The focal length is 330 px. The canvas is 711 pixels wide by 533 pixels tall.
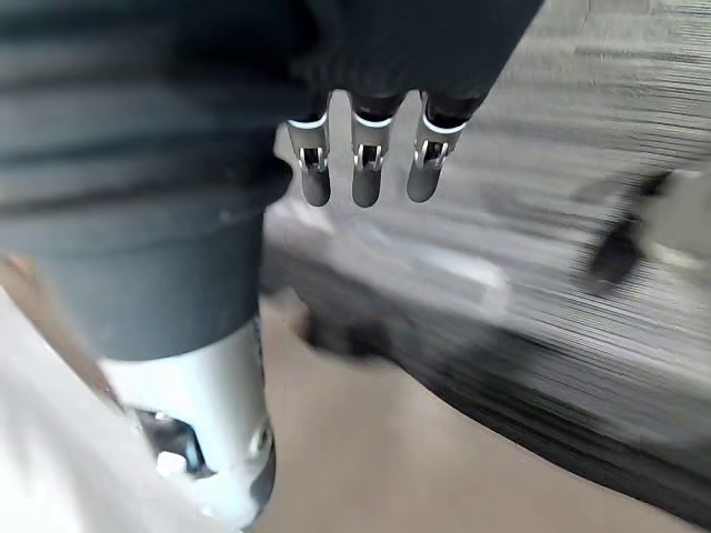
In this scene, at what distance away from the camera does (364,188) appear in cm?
18.8

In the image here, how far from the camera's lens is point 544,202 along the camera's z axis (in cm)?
56.7

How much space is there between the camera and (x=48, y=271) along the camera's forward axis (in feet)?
0.205

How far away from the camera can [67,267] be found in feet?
0.203

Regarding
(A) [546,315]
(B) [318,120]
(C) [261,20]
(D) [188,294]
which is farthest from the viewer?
(A) [546,315]

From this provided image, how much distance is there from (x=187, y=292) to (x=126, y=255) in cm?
1.4

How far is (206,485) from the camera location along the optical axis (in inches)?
4.10

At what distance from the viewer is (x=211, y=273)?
72 mm

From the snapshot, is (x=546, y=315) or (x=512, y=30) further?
(x=546, y=315)

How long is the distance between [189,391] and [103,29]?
3.00 inches

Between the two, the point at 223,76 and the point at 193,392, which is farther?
the point at 193,392

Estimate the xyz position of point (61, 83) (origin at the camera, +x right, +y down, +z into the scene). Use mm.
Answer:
(-38, -26, 44)

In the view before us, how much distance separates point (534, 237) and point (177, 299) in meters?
0.654

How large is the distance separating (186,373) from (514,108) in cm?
61.8

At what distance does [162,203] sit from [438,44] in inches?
2.29

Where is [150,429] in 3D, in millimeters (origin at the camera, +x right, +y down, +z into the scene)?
(-53, 40, 90)

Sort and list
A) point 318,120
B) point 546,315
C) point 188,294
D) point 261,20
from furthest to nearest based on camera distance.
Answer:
point 546,315, point 318,120, point 188,294, point 261,20

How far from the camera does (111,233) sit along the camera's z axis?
0.058m

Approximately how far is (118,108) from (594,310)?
2.399 ft

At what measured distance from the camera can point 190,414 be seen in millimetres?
90

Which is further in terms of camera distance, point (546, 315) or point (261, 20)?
point (546, 315)

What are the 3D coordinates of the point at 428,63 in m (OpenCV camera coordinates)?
(0.016, -0.043, 0.066)

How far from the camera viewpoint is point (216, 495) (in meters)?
0.108
